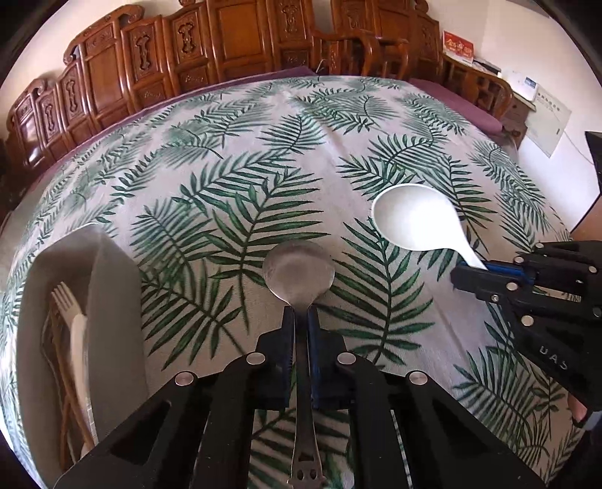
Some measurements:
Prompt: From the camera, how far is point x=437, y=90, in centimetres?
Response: 74.6cm

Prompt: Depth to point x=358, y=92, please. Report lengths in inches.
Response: 13.9in

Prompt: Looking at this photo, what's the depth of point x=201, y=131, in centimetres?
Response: 27.0cm

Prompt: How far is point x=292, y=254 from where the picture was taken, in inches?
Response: 6.1in

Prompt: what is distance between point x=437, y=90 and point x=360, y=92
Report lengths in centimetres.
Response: 81.8cm

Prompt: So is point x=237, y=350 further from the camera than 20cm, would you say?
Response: nope

